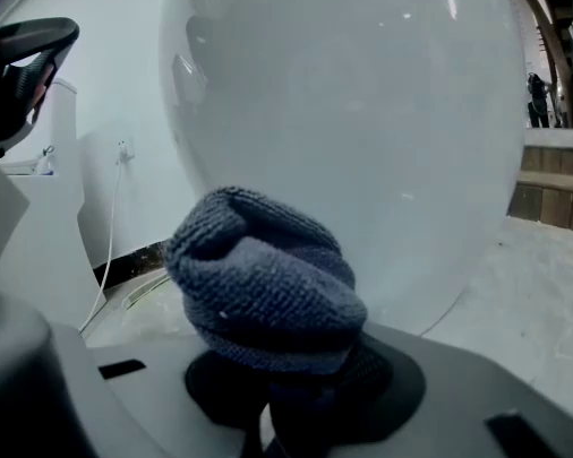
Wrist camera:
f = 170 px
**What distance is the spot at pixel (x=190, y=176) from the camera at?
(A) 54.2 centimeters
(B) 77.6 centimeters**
(A) 54.2 centimeters

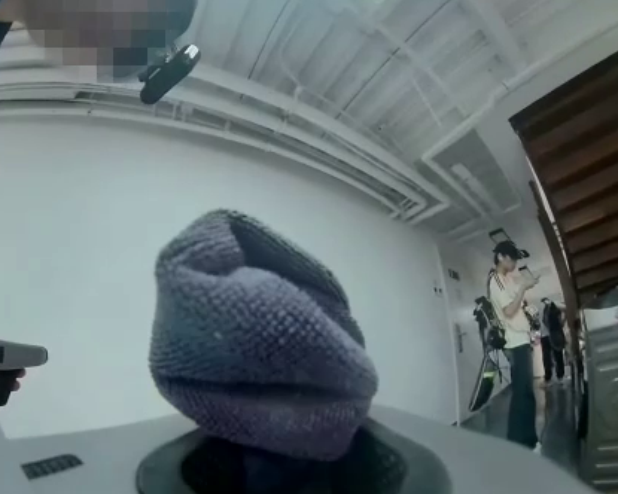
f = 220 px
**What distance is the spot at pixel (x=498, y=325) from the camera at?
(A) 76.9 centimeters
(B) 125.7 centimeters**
(B) 125.7 centimeters

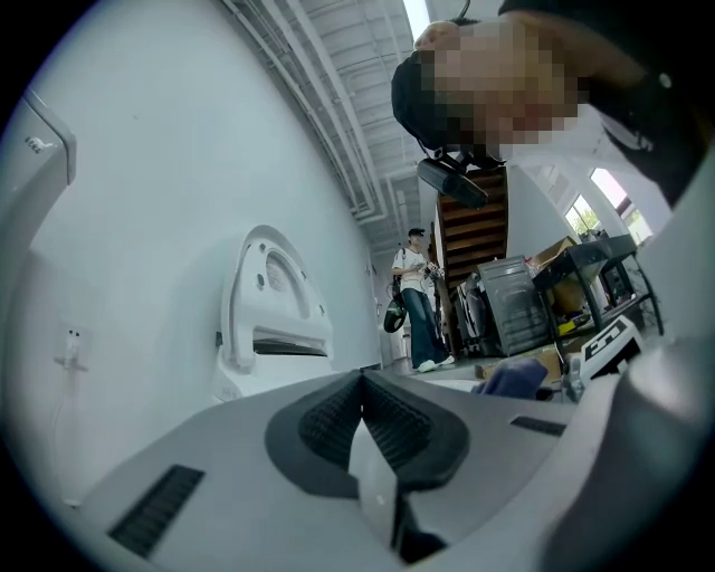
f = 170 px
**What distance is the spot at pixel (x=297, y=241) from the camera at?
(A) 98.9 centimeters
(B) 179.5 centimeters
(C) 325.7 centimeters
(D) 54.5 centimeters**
(A) 98.9 centimeters

